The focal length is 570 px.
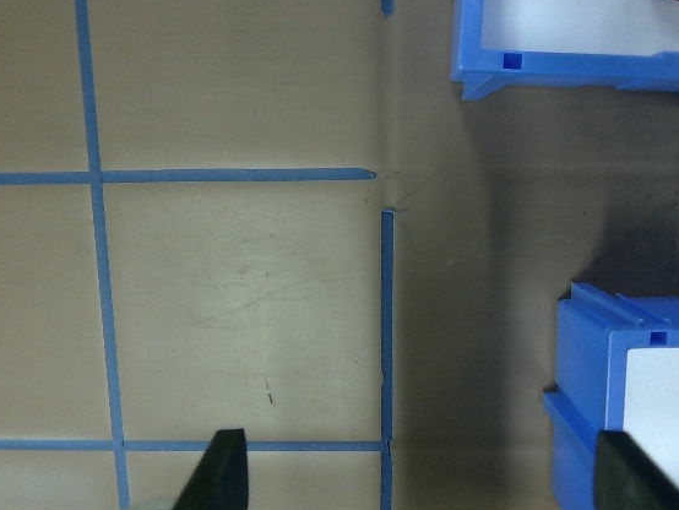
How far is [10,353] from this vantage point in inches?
20.05

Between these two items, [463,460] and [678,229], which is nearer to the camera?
[678,229]

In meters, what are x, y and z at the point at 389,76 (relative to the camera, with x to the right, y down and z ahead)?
(0.039, -0.141, 0.449)

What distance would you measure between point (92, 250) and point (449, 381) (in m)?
0.32

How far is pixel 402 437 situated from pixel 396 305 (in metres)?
0.12

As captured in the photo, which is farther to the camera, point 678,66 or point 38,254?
point 38,254

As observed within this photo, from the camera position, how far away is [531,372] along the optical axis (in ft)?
1.58

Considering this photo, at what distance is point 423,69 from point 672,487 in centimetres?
38.8

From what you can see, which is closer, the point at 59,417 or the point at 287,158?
the point at 287,158

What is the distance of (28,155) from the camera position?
0.48m

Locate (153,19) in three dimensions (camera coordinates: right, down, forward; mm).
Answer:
(-146, -186, 454)

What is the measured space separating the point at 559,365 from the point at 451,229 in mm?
146

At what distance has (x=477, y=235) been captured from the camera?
46.4cm

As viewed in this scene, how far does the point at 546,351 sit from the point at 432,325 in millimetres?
100

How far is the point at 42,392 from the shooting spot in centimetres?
51.4

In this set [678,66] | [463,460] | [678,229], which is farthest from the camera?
[463,460]

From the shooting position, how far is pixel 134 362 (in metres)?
0.50

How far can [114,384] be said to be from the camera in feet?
1.67

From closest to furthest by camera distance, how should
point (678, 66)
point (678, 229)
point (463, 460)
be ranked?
1. point (678, 66)
2. point (678, 229)
3. point (463, 460)

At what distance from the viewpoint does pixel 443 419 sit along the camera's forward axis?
493 mm

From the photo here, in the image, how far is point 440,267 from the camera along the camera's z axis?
47.1 centimetres

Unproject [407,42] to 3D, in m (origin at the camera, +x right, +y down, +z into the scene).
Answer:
(0.053, -0.167, 0.444)

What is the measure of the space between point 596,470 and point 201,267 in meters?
0.40
